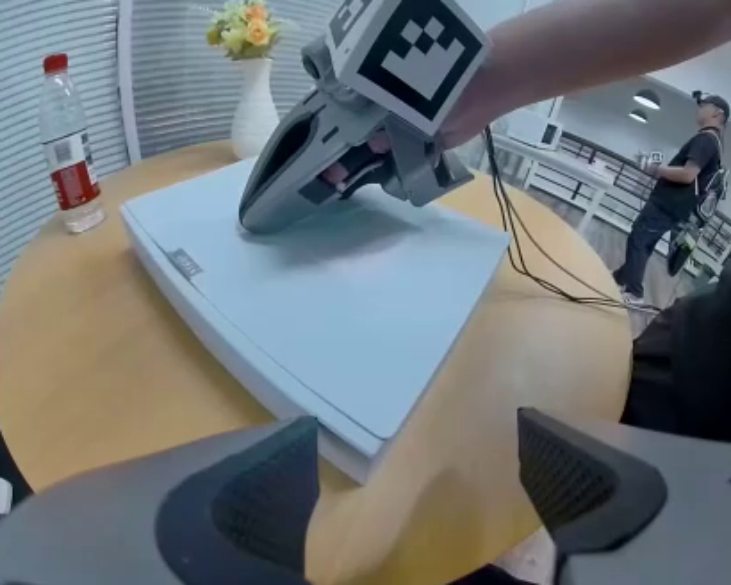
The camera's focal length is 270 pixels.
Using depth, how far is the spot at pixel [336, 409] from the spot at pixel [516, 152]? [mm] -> around 2151 mm
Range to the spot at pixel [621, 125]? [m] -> around 2.544 m
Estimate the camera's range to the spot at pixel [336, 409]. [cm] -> around 10.6 cm
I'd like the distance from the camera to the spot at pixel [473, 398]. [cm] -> around 17.8 cm
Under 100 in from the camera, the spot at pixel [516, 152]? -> yep
